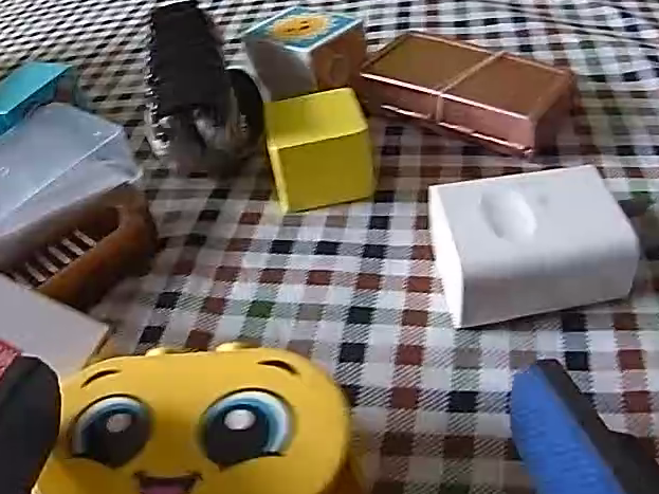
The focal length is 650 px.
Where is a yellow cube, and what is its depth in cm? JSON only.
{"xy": [318, 134], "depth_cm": 19.2}
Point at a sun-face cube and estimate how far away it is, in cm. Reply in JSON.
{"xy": [301, 49], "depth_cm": 22.5}
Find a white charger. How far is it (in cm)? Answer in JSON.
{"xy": [542, 240], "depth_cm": 14.5}
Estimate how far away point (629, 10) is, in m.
0.28
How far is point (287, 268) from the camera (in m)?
0.18
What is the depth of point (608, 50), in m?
0.24
